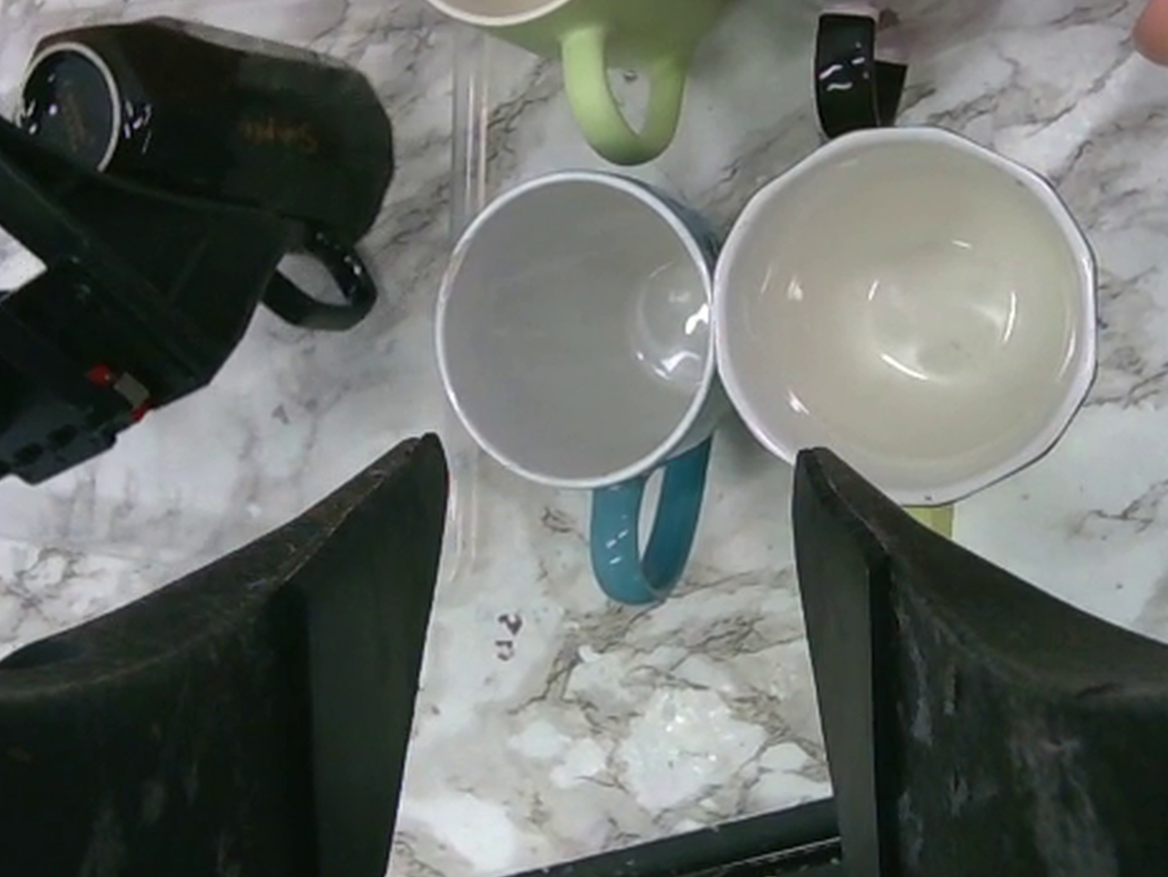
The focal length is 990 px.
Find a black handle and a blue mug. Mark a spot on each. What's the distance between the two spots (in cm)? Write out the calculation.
Black handle: pixel (855, 86), depth ≈ 25.1 cm
Blue mug: pixel (576, 300), depth ≈ 31.4 cm
Difference across the image ≈ 9.2 cm
Depth difference = 31.4 - 25.1 = 6.3 cm
Straight-line distance = sqrt(difference across the image^2 + depth difference^2) = sqrt(9.2^2 + 6.3^2) = 11.2 cm
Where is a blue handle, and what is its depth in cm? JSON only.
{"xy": [631, 576], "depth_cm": 26.9}
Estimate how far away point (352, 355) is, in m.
0.407
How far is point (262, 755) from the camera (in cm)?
8.2
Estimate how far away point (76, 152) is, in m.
0.288
